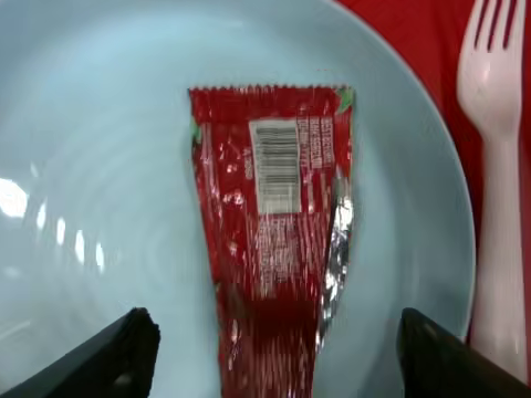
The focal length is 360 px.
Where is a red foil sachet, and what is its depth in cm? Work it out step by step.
Position in the image: (272, 222)
Endpoints: (207, 242), (347, 242)
Apparent size = 347 - 207 = 140 px
Real size ≈ 5.0 cm
Distance = focal length × real size / apparent size = 360 × 5.0 / 140 = 12.9 cm
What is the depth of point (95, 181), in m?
0.130
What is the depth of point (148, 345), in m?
0.090
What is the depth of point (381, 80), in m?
0.129
